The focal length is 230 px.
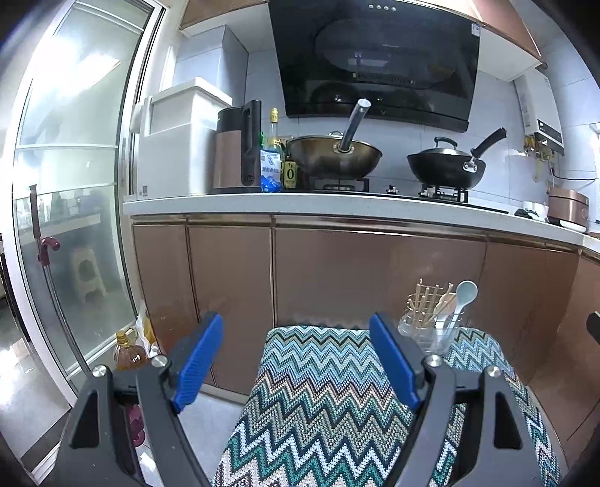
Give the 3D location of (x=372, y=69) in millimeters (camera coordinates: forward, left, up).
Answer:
(604, -274, 659)

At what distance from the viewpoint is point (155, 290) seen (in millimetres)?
700

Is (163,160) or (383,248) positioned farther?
(163,160)

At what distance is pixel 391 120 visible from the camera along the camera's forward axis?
89.9 centimetres

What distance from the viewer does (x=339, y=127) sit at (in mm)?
971

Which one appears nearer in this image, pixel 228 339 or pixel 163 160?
pixel 163 160

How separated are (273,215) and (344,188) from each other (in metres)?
0.342

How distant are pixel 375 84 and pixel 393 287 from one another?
83.8cm

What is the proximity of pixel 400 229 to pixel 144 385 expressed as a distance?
0.535m

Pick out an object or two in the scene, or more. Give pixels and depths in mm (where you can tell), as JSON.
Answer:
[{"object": "glass door", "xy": [67, 209]}, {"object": "cloth", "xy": [330, 404], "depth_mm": 342}, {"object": "holder", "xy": [431, 333], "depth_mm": 409}]

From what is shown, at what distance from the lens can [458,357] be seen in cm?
40.1

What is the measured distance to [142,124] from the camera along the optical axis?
21.92 inches

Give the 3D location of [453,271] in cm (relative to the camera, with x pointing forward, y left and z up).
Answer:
(49.3, -40.2, -5.0)

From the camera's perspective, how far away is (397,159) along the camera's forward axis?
0.958 meters

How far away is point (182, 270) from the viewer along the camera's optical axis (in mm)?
648

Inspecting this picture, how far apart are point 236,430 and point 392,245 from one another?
496 mm

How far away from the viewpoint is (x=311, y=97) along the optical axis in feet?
2.831

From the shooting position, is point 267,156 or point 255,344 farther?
point 267,156
